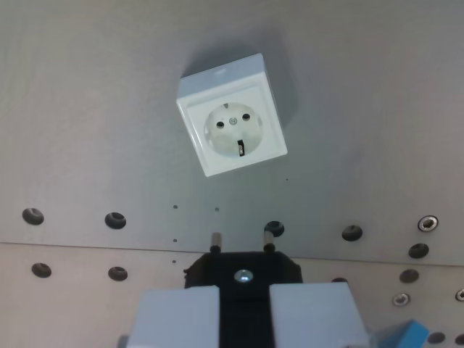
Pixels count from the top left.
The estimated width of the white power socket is 60 mm.
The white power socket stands 51 mm high.
